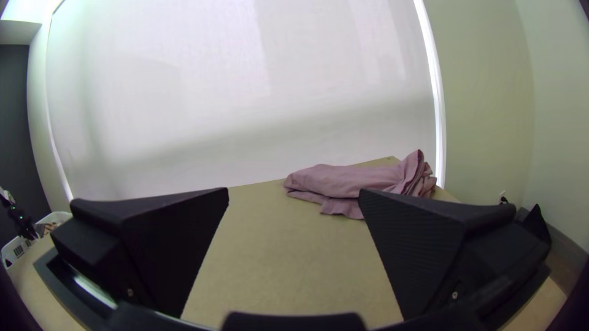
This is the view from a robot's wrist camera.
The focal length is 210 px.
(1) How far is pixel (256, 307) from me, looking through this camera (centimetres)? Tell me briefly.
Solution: About 17.9 centimeters from the camera.
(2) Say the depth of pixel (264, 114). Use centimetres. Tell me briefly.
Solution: I'd estimate 62.1 centimeters.
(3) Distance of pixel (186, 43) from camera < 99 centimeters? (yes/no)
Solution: Yes
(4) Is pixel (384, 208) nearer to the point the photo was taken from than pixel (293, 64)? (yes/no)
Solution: Yes
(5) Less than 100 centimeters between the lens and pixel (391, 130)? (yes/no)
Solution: Yes
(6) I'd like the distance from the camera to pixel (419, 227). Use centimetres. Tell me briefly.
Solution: I'd estimate 5.5 centimeters.
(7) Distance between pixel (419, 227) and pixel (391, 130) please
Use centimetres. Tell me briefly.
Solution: Straight line: 65.4 centimeters.
